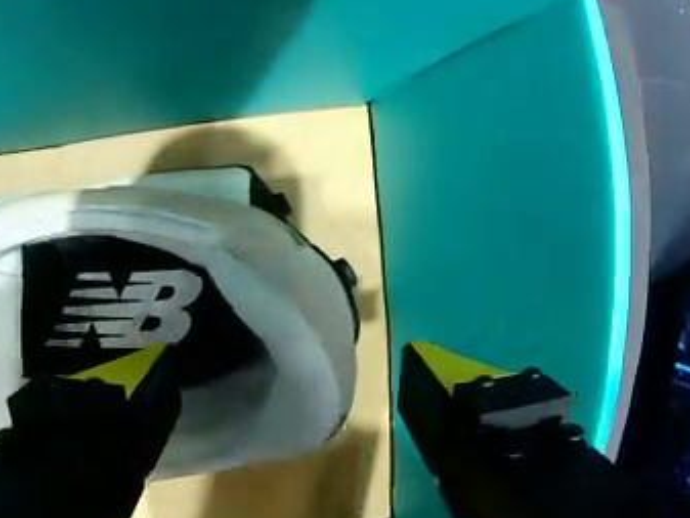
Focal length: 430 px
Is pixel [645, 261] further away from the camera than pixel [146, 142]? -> yes
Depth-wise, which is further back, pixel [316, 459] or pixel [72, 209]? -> pixel [316, 459]
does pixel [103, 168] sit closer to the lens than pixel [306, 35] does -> no
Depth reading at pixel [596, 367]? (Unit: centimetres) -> 9.9
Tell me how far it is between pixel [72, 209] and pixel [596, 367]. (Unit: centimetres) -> 13.7
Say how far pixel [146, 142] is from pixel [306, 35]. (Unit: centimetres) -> 10.3
